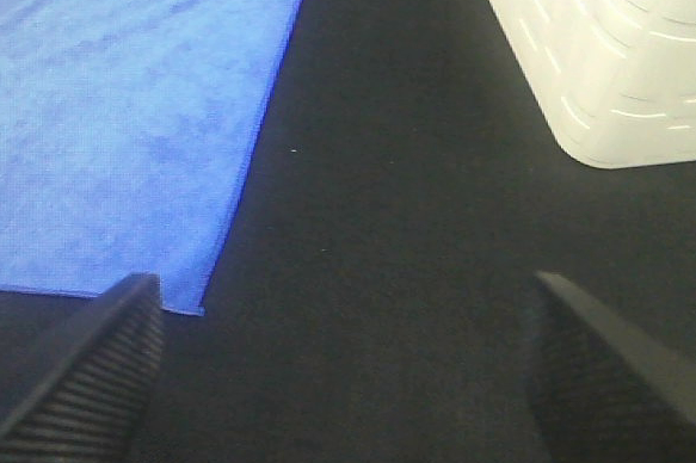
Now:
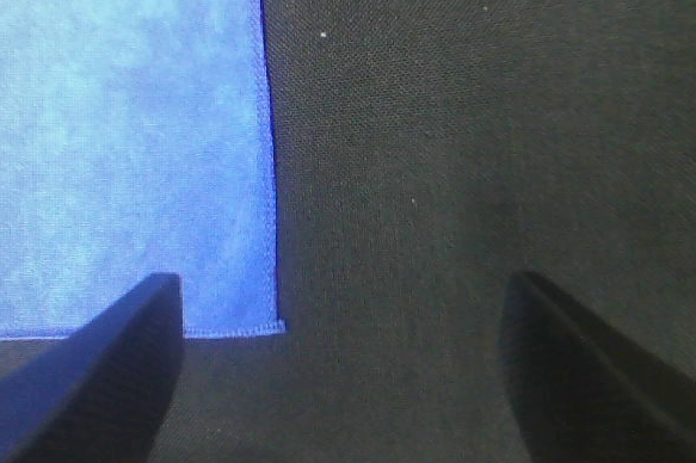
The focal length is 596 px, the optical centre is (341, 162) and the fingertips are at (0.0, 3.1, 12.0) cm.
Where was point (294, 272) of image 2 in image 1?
[223, 280]
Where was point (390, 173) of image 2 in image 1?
[312, 231]
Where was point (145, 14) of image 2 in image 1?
[181, 112]
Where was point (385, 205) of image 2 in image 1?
[302, 249]
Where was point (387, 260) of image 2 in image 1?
[293, 282]
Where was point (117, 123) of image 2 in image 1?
[131, 163]
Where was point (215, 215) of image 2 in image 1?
[179, 230]
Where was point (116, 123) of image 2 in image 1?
[130, 163]
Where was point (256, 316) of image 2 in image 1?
[185, 299]
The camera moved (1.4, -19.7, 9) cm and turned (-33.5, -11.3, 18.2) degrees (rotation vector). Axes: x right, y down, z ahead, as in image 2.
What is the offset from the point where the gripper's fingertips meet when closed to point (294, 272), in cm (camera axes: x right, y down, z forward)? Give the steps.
Same point in image 1: (223, 280)
Lens distortion: small
With the camera's turn undone = (223, 280) rotated by (33.5, 11.3, -18.2) degrees = (327, -63)
Shift in y = -63 − 272 = -335 px
Pixels from centre = -63 − 162 = -225 px
Depth = (focal length × move down − pixels from centre × move ahead) ÷ shift = (596 × (-19.7) − (-225) × 9) ÷ (-335) = (-11741.2 − (-2025)) ÷ (-335) = -9716.2 ÷ (-335) = 29.0 cm
Right of the camera = (x − centre x) × depth ÷ focal length = (294 − 341) × 29.0 ÷ 596 = -2.3 cm
Down from the camera = (y − centre y) × depth ÷ focal length = (272 − 162) × 29.0 ÷ 596 = 5.4 cm
Offset = (right, down, depth) − fingertips = (-2.3, 5.4, 29.0) − (0.0, 3.1, 12.0) = (-2.3, 2.3, 17.0) cm
Between the fingers? no
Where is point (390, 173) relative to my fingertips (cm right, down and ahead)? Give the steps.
Same point in image 1: (312, 231)
Lens distortion: small
With the camera's turn undone = (312, 231) rotated by (33.5, 11.3, -18.2) degrees = (400, -150)
Shift in y = -150 − 173 = -323 px
Pixels from centre = -150 − 162 = -312 px
Depth = (focal length × move down − pixels from centre × move ahead) ÷ shift = (596 × (-19.7) − (-312) × 9) ÷ (-323) = (-11741.2 − (-2808)) ÷ (-323) = -8933.2 ÷ (-323) = 27.7 cm
Right of the camera = (x − centre x) × depth ÷ focal length = (390 − 341) × 27.7 ÷ 596 = 2.3 cm
Down from the camera = (y − centre y) × depth ÷ focal length = (173 − 162) × 27.7 ÷ 596 = 0.5 cm
Offset = (right, down, depth) − fingertips = (2.3, 0.5, 27.7) − (0.0, 3.1, 12.0) = (2.3, -2.6, 15.7) cm
Between the fingers? no
